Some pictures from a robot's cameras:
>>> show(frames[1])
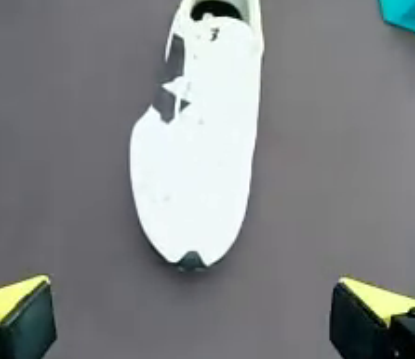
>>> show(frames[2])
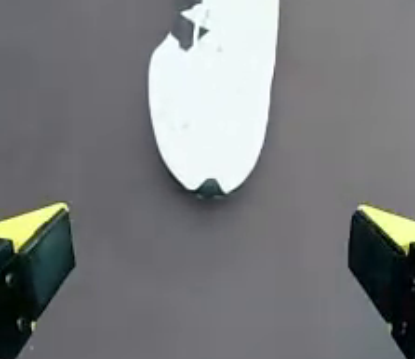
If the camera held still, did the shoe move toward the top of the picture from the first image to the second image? yes
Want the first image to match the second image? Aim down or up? down
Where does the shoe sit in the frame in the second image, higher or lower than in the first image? higher
